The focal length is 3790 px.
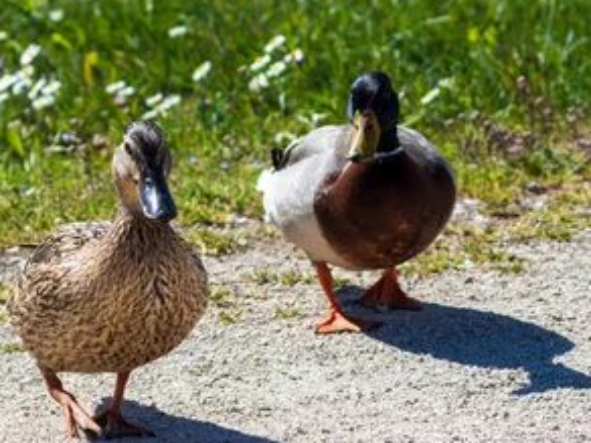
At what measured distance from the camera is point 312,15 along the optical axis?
18956mm

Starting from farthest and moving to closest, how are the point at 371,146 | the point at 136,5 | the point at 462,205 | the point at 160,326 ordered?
the point at 136,5, the point at 462,205, the point at 371,146, the point at 160,326

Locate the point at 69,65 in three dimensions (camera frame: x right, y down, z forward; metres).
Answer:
(-1.10, -0.76, 18.56)

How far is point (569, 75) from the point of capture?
17.7 metres

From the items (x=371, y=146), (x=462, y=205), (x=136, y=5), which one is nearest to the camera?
(x=371, y=146)

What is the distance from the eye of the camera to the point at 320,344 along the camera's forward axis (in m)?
12.8

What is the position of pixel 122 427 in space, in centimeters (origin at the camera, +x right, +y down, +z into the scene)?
(-51, 61, 1122)

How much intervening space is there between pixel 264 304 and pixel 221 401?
1921 mm

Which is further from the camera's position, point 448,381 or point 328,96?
point 328,96

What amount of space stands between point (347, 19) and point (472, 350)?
6.24m

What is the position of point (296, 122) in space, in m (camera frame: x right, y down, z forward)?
(0.00, -0.45, 17.36)

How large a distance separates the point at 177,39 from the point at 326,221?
603 cm

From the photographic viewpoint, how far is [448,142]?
55.2ft

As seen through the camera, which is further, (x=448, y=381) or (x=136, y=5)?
(x=136, y=5)

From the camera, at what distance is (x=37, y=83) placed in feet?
57.2

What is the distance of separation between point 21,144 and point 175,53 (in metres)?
1.55

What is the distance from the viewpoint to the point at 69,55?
61.5ft

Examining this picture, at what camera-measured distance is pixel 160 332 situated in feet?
35.0

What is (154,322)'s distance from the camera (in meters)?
10.6

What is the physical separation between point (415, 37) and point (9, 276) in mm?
4338

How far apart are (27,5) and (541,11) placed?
2.95m

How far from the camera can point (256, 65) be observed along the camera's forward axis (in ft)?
57.2

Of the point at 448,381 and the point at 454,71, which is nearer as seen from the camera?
the point at 448,381
